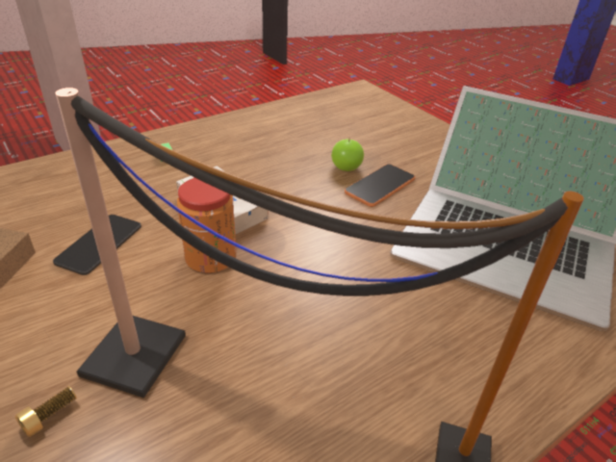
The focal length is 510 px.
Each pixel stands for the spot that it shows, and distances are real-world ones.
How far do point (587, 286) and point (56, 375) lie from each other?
804mm

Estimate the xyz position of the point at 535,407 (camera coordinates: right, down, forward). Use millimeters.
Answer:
(294, 228, 664)

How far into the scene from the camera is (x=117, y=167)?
0.503 meters

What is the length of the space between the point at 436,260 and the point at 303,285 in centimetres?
41.7

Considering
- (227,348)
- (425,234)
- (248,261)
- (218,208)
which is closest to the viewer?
(425,234)

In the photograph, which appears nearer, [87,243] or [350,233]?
[350,233]

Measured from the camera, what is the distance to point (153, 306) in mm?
776

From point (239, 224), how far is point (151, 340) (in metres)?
0.280

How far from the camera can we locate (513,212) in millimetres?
988

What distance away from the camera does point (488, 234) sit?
0.416 metres

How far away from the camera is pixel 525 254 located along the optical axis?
35.03 inches

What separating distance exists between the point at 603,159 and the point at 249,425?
0.773 metres

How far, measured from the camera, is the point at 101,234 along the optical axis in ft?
1.841

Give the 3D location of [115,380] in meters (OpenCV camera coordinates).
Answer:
(-0.245, 0.190, 0.652)

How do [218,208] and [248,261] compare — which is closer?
[218,208]

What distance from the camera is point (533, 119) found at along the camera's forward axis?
975mm

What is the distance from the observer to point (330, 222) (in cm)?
46.0

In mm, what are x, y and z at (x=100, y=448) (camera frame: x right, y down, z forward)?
(-241, 252, 597)

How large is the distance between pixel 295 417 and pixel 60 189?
67.9cm

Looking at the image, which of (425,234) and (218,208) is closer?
(425,234)

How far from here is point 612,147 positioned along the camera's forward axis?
928 millimetres

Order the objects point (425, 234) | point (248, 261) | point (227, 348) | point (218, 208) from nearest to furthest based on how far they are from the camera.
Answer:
1. point (425, 234)
2. point (227, 348)
3. point (218, 208)
4. point (248, 261)

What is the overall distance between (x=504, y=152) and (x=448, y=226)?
64.4 cm
